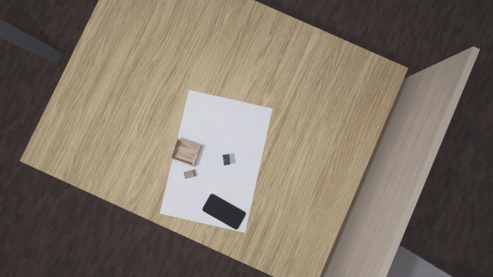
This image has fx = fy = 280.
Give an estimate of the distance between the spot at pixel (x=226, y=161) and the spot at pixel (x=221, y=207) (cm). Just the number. 16.7
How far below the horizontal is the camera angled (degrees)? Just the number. 87
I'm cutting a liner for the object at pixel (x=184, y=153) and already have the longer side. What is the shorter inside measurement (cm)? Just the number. 6.5
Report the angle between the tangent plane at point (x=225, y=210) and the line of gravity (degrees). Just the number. 90
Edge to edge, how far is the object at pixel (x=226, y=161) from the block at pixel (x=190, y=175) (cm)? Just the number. 10.9
